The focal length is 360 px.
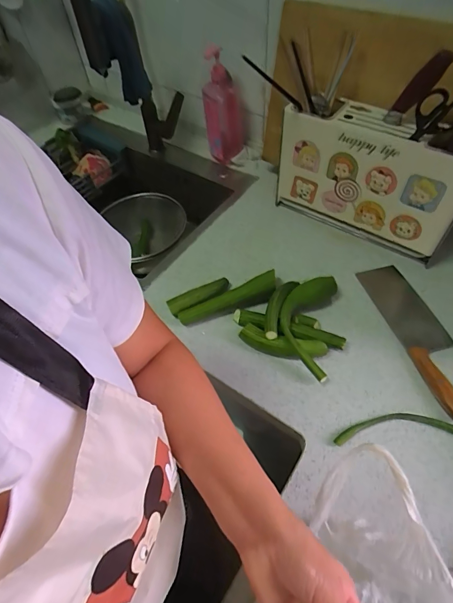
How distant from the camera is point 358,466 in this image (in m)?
0.521

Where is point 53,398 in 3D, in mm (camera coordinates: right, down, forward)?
(-104, 58, 214)

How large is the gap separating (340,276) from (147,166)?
667 millimetres

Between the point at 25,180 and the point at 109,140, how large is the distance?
39.80 inches

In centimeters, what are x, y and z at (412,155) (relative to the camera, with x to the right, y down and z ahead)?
(30.7, -24.0, 58.8)

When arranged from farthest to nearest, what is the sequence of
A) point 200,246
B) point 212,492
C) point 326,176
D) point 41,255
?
point 200,246, point 326,176, point 212,492, point 41,255

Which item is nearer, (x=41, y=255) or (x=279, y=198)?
(x=41, y=255)

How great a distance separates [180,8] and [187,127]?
0.297 m

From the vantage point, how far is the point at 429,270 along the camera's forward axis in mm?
735

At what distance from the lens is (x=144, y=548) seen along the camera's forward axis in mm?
278

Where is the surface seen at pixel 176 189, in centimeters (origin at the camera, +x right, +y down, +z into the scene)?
(-14.5, -32.7, 103.7)

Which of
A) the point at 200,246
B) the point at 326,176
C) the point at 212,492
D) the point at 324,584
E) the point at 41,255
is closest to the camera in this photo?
the point at 41,255

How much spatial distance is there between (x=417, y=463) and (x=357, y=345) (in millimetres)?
202

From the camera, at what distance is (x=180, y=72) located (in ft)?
3.152

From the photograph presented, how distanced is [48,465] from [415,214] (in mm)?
692

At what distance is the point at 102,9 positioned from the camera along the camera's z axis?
66.4 cm

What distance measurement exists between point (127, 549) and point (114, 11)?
2.760 ft

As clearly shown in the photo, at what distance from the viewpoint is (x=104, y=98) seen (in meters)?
1.166

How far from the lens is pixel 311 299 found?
671mm

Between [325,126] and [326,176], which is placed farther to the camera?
[326,176]

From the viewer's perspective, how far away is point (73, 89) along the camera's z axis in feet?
3.672

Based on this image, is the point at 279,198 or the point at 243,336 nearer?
the point at 243,336

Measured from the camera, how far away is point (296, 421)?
56.2 cm
